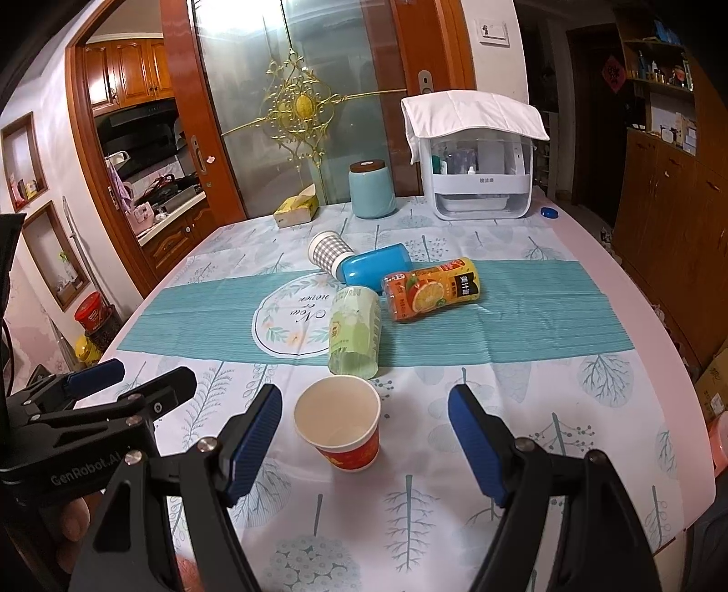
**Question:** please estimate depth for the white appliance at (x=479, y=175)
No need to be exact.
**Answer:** It's about 50 centimetres away.

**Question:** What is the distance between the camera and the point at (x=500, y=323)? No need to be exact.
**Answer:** 35 centimetres from the camera.

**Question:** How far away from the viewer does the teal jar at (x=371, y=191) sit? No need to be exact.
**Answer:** 62 centimetres, roughly.

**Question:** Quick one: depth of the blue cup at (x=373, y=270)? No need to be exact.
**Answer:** Roughly 40 centimetres.

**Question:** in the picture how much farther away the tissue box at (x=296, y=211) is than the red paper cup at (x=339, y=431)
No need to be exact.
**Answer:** 50 centimetres, approximately.

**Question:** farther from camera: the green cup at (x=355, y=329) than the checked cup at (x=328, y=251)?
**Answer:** No.

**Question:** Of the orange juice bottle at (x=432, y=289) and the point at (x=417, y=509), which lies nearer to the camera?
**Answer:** The point at (x=417, y=509) is closer to the camera.

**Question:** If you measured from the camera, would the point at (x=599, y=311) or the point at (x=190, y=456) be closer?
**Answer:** It looks like the point at (x=190, y=456) is nearer.

